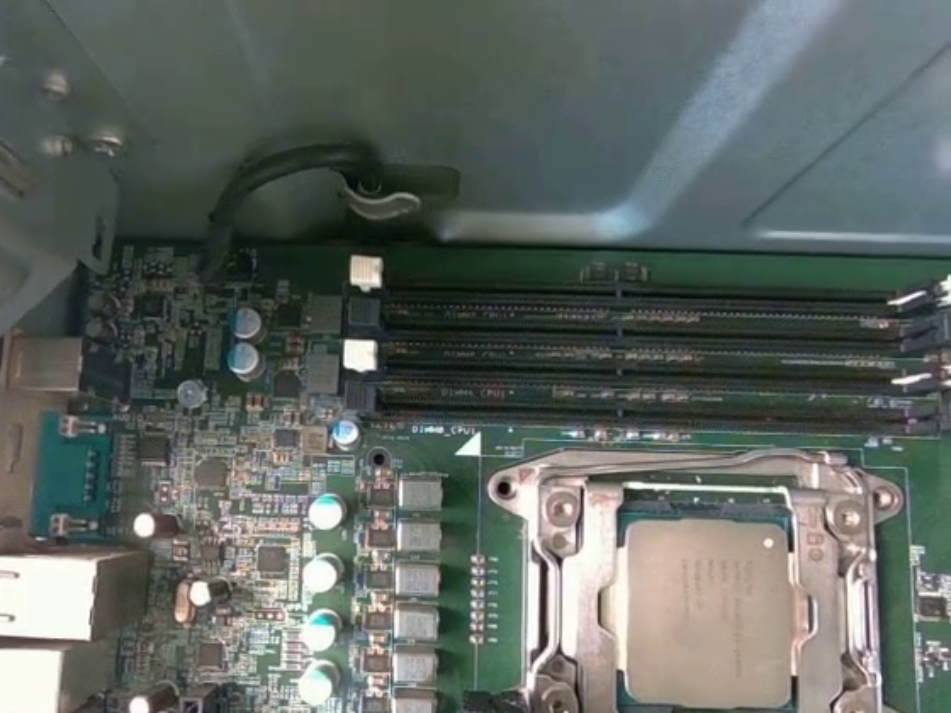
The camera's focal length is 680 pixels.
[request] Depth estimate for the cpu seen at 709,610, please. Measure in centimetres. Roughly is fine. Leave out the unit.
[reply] 16
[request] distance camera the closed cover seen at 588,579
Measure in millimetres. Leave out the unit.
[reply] 160
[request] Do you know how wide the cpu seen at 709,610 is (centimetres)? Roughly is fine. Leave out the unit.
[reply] 4
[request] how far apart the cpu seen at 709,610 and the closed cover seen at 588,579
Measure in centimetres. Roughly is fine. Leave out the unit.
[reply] 3
